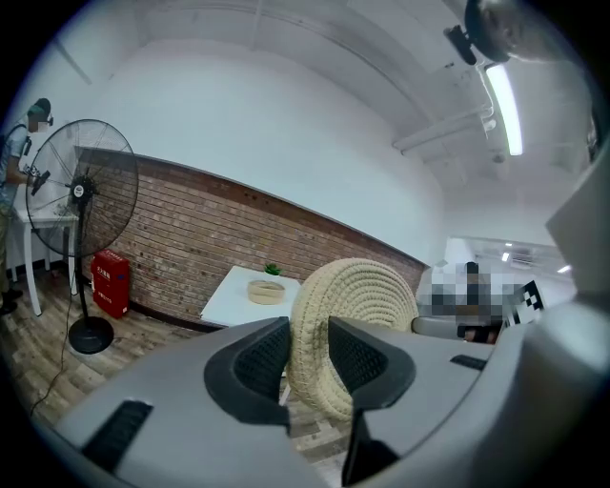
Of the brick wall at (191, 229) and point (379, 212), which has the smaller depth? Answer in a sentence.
Looking at the brick wall at (191, 229) and point (379, 212), the camera sits closer to the brick wall at (191, 229).
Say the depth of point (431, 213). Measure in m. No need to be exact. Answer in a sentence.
The distance between the lens and point (431, 213) is 2.0 metres.
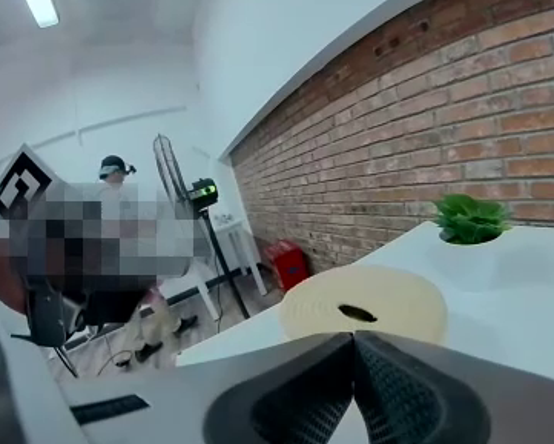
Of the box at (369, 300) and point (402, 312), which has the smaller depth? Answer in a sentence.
Looking at the box at (369, 300) and point (402, 312), the camera sits closer to point (402, 312).
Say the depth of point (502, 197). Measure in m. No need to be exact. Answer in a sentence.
The distance between the lens and point (502, 197) is 0.4 metres.
